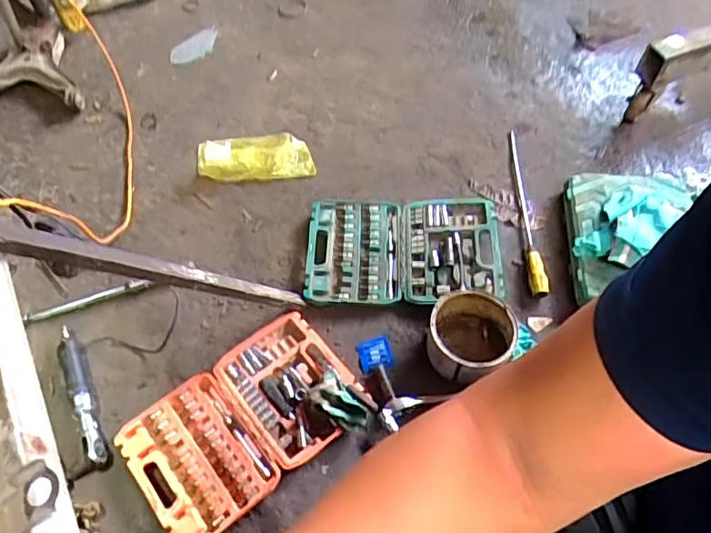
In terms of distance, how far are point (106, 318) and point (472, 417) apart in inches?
37.43

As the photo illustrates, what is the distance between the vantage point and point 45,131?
4.422 feet

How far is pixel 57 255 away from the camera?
649 mm

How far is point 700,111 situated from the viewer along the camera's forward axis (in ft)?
4.395

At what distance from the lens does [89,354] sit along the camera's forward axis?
108.5 centimetres

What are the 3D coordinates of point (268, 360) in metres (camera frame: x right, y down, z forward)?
(-0.162, 0.176, 1.039)

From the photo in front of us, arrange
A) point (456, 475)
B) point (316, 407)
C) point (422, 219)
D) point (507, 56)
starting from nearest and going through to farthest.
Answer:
point (456, 475), point (316, 407), point (422, 219), point (507, 56)

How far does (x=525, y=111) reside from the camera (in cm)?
138.5

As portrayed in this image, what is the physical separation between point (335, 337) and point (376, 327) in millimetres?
84

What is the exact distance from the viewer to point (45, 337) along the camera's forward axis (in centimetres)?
107.5

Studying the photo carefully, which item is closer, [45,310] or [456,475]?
[456,475]

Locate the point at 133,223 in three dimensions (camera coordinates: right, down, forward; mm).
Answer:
(-487, -95, 1216)

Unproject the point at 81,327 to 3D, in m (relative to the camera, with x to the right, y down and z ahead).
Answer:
(-0.540, 0.121, 1.094)

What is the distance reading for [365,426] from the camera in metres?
0.967

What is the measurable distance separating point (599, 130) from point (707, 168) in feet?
0.808

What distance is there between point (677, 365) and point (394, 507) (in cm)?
17.1

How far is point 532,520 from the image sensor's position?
0.333 metres

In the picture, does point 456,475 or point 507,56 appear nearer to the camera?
point 456,475

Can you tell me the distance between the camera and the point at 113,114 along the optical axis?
1370 millimetres

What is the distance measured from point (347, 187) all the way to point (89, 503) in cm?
80.7

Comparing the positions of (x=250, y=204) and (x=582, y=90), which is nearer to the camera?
(x=250, y=204)

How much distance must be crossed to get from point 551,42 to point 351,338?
3.265 ft

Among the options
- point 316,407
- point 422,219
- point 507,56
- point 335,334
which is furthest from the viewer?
point 507,56
